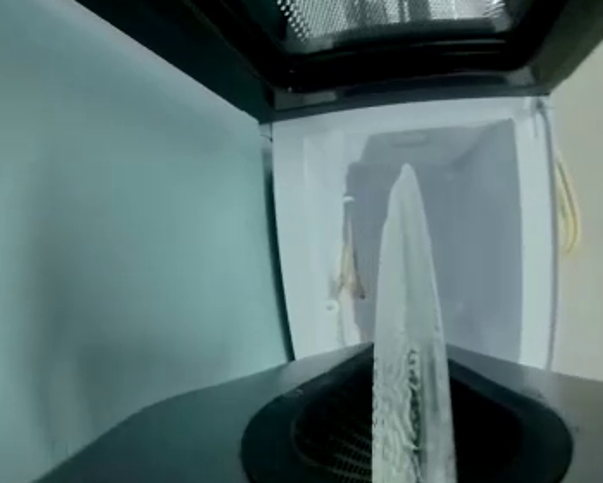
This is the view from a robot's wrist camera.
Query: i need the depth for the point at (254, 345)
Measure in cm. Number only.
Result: 23
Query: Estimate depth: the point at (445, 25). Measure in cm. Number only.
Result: 10
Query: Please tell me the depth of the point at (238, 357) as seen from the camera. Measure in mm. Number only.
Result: 210
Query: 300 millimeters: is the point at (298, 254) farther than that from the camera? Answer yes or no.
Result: no
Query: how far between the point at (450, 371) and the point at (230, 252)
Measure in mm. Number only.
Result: 177
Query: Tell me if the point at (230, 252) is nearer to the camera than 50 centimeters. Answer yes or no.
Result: yes
